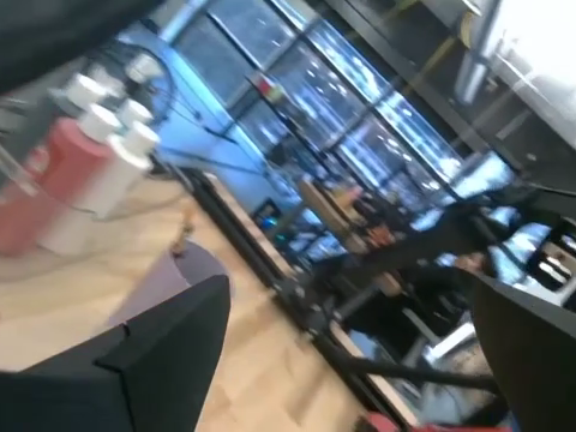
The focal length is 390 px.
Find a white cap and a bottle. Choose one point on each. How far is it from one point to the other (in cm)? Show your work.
White cap: pixel (97, 121), depth ≈ 33.2 cm
Bottle: pixel (69, 160), depth ≈ 32.8 cm
Difference across the image ≈ 4.0 cm
Depth difference = 33.2 − 32.8 = 0.4 cm
Total distance = √(difference across the image² + depth difference²) = √(4.0² + 0.4²) = 4.0 cm
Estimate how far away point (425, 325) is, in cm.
204.5
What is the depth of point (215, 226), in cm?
79.0
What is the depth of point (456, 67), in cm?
455.6
